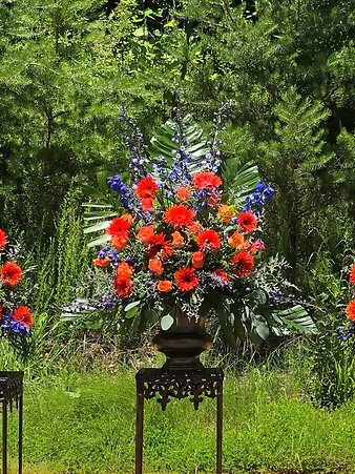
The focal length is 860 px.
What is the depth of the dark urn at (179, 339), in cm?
346.7
